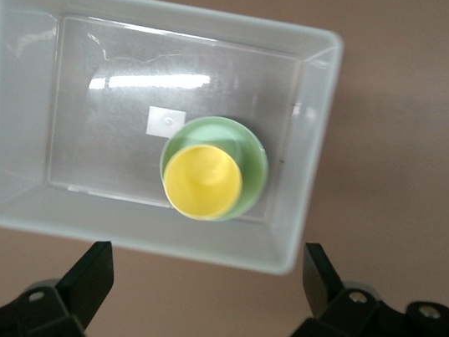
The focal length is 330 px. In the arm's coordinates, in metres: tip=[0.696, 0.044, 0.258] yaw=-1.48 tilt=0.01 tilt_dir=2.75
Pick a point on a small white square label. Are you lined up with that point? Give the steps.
Small white square label: pixel (165, 121)
Where the gripper would land: (219, 186)
Error right in the picture ≈ -0.070 m
Error up in the picture ≈ 0.063 m
Picture right, in the arm's axes = (cos(yaw), sin(yaw)) = (cos(-1.48), sin(-1.48)) = (0.091, -0.996)
Picture up, in the arm's axes = (-sin(yaw), cos(yaw)) = (0.996, 0.091)
Move = error right · picture right + error up · picture up = -0.070 · (0.091, -0.996) + 0.063 · (0.996, 0.091) = (0.056, 0.075) m
New position = tip + move = (0.696, 0.044) + (0.056, 0.075) = (0.752, 0.119) m
Distance to move = √(0.056² + 0.075²) = 0.094 m
Lined up (within 0.02 m)? 0.094 ≥ 0.02, so no
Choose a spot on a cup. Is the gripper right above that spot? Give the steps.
Cup: pixel (213, 160)
Where the gripper would land: (219, 186)
Error right in the picture ≈ -0.005 m
Error up in the picture ≈ 0.026 m
Picture right, in the arm's axes = (cos(yaw), sin(yaw)) = (cos(-1.48), sin(-1.48)) = (0.091, -0.996)
Picture up, in the arm's axes = (-sin(yaw), cos(yaw)) = (0.996, 0.091)
Move = error right · picture right + error up · picture up = -0.005 · (0.091, -0.996) + 0.026 · (0.996, 0.091) = (0.025, 0.007) m
New position = tip + move = (0.696, 0.044) + (0.025, 0.007) = (0.721, 0.051) m
Distance to move = √(0.025² + 0.007²) = 0.026 m
Lined up (within 0.02 m)? 0.026 ≥ 0.02, so no
